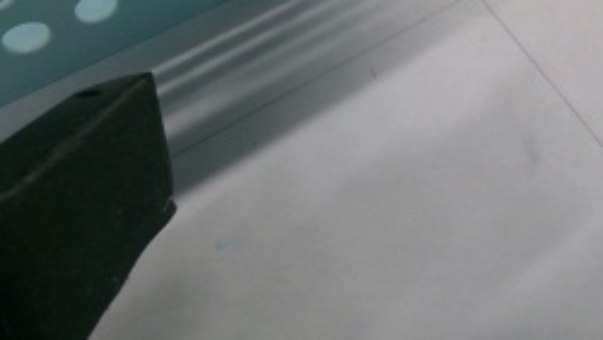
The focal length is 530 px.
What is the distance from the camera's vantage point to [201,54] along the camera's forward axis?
13.9 centimetres

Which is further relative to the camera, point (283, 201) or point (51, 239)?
point (283, 201)

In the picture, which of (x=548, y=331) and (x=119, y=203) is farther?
(x=548, y=331)

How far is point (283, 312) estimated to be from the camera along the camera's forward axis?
11.9 centimetres

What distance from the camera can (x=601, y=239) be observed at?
123 millimetres

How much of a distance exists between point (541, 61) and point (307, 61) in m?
0.066

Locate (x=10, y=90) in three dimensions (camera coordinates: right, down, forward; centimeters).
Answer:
(-6.5, -1.8, 12.8)

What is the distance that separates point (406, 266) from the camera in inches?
4.79

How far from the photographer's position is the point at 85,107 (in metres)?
0.078

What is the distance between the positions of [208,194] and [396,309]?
0.168 feet

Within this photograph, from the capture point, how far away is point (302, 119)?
5.24 inches

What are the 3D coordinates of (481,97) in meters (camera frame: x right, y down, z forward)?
(0.048, -0.020, 0.135)

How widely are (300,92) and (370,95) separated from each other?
0.018 metres

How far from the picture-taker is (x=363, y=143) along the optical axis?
0.131m

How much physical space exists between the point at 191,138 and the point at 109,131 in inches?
2.18

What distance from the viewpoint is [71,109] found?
78mm

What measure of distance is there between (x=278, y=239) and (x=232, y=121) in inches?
1.25

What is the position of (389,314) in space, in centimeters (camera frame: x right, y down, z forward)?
(2.0, 3.3, 11.8)

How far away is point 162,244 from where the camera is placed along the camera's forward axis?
12.4cm

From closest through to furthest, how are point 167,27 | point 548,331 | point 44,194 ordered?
point 44,194 → point 548,331 → point 167,27

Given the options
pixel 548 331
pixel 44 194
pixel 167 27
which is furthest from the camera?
pixel 167 27

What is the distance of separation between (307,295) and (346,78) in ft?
0.183

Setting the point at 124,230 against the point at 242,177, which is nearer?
the point at 124,230
